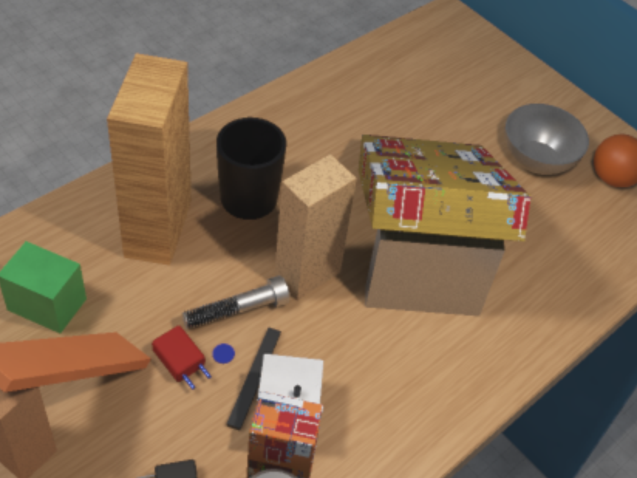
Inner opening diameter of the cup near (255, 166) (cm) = 7
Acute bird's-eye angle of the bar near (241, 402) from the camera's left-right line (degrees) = 72
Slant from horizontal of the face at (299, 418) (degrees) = 0
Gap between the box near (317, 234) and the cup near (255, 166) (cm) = 7
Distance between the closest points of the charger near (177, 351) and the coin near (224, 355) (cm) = 1
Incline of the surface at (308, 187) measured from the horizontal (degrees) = 0
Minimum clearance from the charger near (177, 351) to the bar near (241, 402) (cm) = 3
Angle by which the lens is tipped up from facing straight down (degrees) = 37
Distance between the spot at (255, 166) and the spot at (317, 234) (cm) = 12
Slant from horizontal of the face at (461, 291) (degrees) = 90
